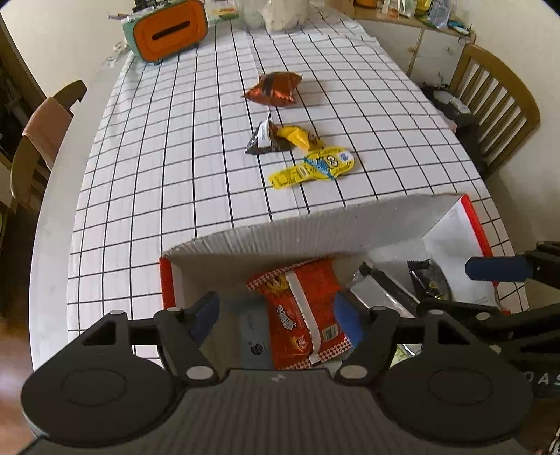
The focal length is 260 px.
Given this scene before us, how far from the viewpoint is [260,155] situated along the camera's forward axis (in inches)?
14.16

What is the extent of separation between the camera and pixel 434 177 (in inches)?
13.29

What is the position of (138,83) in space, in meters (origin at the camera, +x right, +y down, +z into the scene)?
(-0.320, -0.348, 0.473)

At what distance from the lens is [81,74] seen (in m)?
0.720

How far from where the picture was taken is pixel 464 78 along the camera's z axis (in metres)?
0.745

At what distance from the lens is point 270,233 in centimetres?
20.3

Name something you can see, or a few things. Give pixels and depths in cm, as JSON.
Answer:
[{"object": "orange tissue box", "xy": [168, 31], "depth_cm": 44.1}, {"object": "yellow cartoon pouch", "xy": [315, 166], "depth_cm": 33.6}, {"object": "black packet", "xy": [428, 276], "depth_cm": 24.4}, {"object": "silver packet", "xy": [378, 294], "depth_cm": 24.3}, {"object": "red snack bag", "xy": [298, 315], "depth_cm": 22.0}, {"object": "yellow packet", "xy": [298, 137], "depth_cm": 33.7}]

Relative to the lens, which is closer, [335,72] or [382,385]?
[382,385]

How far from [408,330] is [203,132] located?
0.396 metres

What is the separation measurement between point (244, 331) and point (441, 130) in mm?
454

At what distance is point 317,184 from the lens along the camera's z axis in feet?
1.104

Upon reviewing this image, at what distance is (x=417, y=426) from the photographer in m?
0.038

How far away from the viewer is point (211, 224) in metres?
0.317

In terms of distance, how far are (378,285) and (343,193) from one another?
13.3cm

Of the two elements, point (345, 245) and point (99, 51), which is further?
point (99, 51)

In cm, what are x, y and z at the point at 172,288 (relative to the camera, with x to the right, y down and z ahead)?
(-7.9, 4.2, 18.4)

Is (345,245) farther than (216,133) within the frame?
No

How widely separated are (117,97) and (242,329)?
0.556 meters
